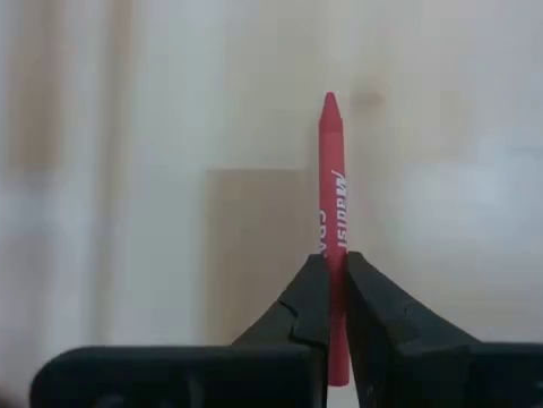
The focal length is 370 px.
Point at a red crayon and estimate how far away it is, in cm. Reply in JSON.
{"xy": [330, 186], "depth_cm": 10.4}
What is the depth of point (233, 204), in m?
0.129
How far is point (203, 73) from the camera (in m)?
0.133
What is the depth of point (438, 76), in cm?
12.2
